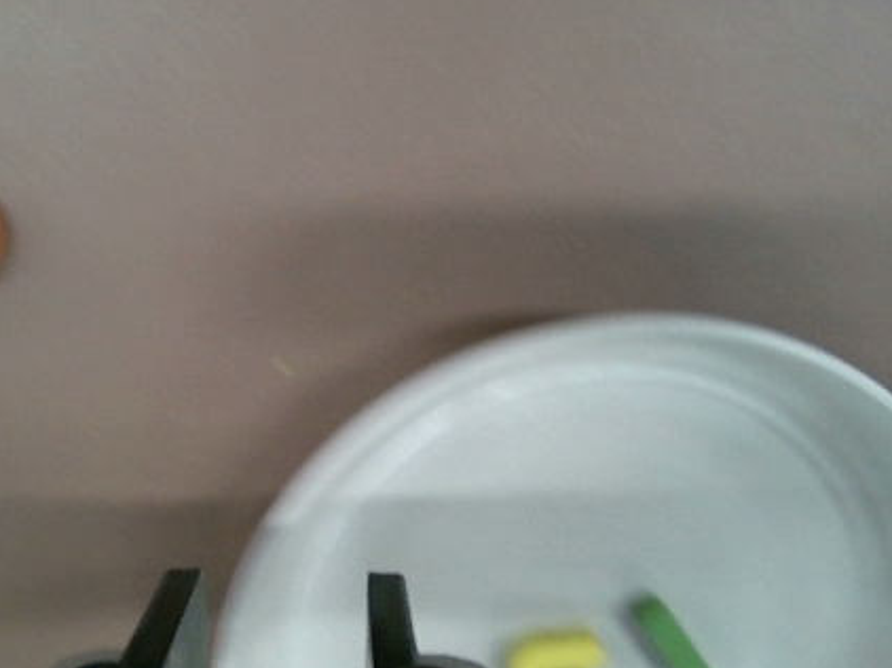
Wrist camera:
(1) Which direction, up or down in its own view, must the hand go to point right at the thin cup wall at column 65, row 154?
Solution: No thin cup wall in view, so I can't say.
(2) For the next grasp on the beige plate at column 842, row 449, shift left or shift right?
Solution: Right, I think.
